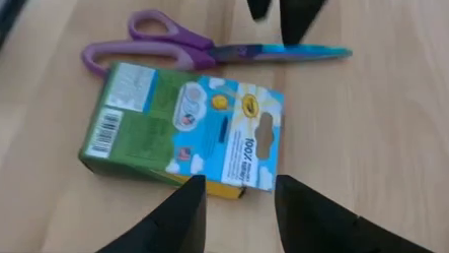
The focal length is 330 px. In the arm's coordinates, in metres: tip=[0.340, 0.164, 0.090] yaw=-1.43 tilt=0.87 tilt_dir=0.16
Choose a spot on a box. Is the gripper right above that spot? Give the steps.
Box: pixel (182, 124)
Spot straight below the gripper: (228, 244)
Offset right in the image ≈ -0.028 m
Offset up in the image ≈ 0.066 m
Image right, in the arm's axes = (cos(yaw), sin(yaw)) = (cos(-1.43), sin(-1.43)) = (0.140, -0.990)
Image up, in the arm's axes = (-sin(yaw), cos(yaw)) = (0.990, 0.140)
Move = offset right × image right + offset up × image up = -0.028 × (0.140, -0.990) + 0.066 × (0.990, 0.140) = (0.061, 0.037) m
Goal = tip + move = (0.340, 0.164) + (0.061, 0.037) = (0.401, 0.201) m
Distance to move = √(0.061² + 0.037²) = 0.071 m
Lined up (within 0.02 m)? 0.071 ≥ 0.02, so no
